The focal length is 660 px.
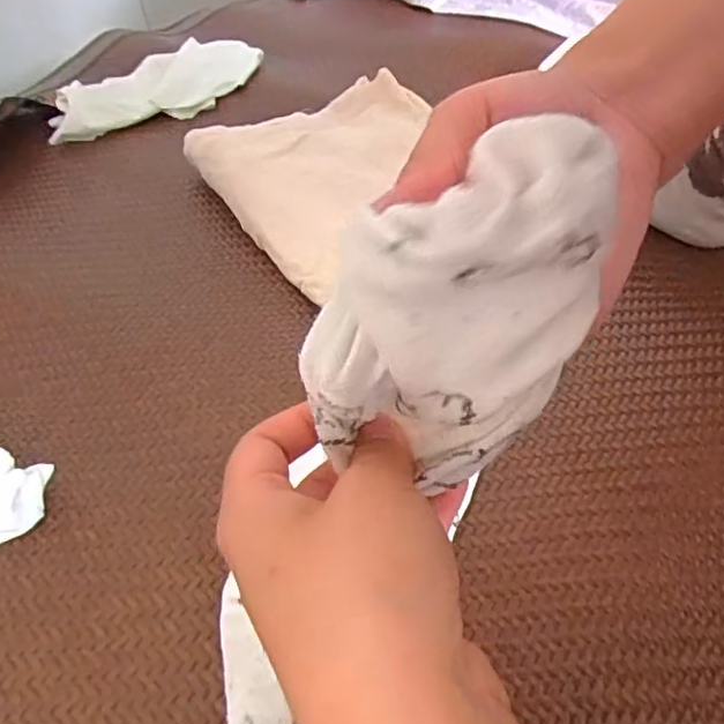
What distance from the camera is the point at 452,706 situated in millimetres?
131

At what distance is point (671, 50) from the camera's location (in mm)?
210

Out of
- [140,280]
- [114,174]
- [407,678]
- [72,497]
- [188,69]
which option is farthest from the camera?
[188,69]

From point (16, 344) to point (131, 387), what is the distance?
3.60 inches

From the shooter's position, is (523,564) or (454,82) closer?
(523,564)

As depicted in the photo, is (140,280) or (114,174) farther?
(114,174)

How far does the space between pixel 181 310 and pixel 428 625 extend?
324 mm

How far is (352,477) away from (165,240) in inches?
14.12

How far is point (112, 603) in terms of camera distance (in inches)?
11.30

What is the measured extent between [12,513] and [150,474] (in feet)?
0.20

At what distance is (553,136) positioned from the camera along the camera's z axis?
0.441ft

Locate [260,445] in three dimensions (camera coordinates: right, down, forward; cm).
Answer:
(-3.3, 2.7, 21.4)

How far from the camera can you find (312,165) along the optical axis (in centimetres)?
47.5

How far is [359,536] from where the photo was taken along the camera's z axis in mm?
154

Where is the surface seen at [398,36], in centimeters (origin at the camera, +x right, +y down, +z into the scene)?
(4.0, -35.6, 71.1)

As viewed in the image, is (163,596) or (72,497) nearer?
(163,596)

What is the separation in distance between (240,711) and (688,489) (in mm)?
221

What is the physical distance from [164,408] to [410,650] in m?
0.26

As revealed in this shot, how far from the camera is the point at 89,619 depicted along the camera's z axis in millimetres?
283

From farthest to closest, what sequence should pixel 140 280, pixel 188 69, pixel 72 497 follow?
pixel 188 69 → pixel 140 280 → pixel 72 497

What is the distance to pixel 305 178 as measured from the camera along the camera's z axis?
464mm

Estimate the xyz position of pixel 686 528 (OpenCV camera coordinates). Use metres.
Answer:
(0.147, 0.075, 0.299)

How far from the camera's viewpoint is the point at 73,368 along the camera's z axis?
1.291 feet
